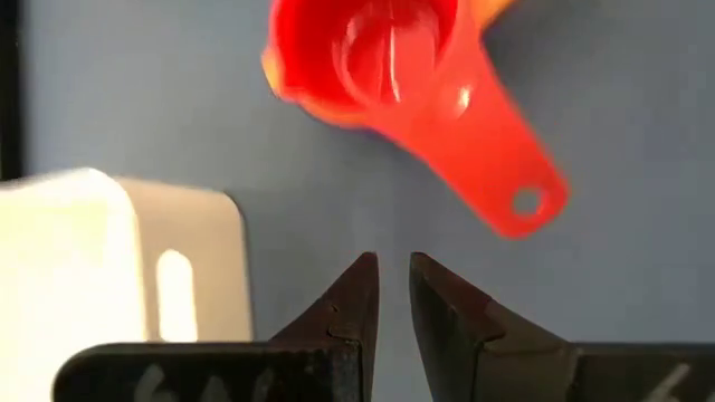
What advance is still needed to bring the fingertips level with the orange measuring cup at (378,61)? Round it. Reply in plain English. The remaining forward travel before the fingers are even with the orange measuring cup at (378,61) is 9 centimeters.
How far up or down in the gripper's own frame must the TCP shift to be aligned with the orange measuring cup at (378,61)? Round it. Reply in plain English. The up/down offset of the orange measuring cup at (378,61) from the tool axis, in the end effector's frame, is 6 centimeters up.
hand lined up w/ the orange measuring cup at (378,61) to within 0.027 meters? no
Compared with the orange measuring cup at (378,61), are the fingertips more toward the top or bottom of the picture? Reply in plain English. The fingertips are nearer the bottom of the picture than the orange measuring cup at (378,61).
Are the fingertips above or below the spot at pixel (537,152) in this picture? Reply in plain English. In the picture, the fingertips are below the spot at pixel (537,152).
